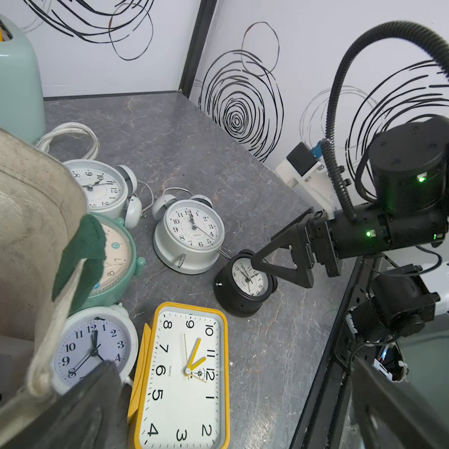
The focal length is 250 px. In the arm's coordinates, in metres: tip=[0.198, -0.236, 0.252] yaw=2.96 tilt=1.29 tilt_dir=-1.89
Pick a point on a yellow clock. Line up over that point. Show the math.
Yellow clock: pixel (179, 409)
Spot straight below the gripper: (135, 448)
Gap right in the picture ≈ 0.033 m
Gap up in the picture ≈ 0.029 m
Picture right, in the arm's axes = (cos(yaw), sin(yaw)) = (cos(2.96), sin(2.96)) = (-0.984, 0.181)
Picture up, in the arm's axes = (-sin(yaw), cos(yaw)) = (-0.181, -0.984)
Move = gap right * picture right + gap up * picture up = 0.033 * (-0.984, 0.181) + 0.029 * (-0.181, -0.984) = (-0.038, -0.023) m
Goal = tip + move = (0.198, -0.236) + (-0.038, -0.023) = (0.160, -0.259) m
Length of the move = sqrt((-0.038)^2 + (-0.023)^2) = 0.044 m
Already lined up (within 0.02 m)? 0.044 >= 0.02, so no
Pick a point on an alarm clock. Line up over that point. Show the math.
Alarm clock: pixel (189, 234)
Spot straight below the gripper: (135, 448)
Gap right in the picture ≈ 0.011 m
Gap up in the picture ≈ 0.245 m
Picture right, in the arm's axes = (cos(yaw), sin(yaw)) = (cos(2.96), sin(2.96)) = (-0.984, 0.181)
Picture up, in the arm's axes = (-sin(yaw), cos(yaw)) = (-0.181, -0.984)
Move = gap right * picture right + gap up * picture up = 0.011 * (-0.984, 0.181) + 0.245 * (-0.181, -0.984) = (-0.055, -0.239) m
Goal = tip + move = (0.198, -0.236) + (-0.055, -0.239) = (0.143, -0.475) m
Length of the move = sqrt((-0.055)^2 + (-0.239)^2) = 0.245 m
Already lined up (within 0.02 m)? 0.245 >= 0.02, so no
